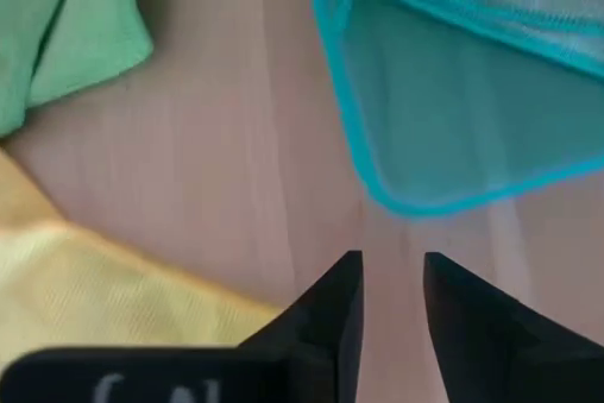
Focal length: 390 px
[request] I want a half-size crop that excludes the part of the yellow towel at pixel (68, 291). Which half do I discard, left or right?
[reply] left
[request] If the robot turns its camera a little to the left, does the yellow towel at pixel (68, 291) move toward the middle of the view?
[reply] yes
[request] To drag the teal towel at pixel (51, 45) toward the middle of the image, which side of it do you hold, right or left?
[reply] right
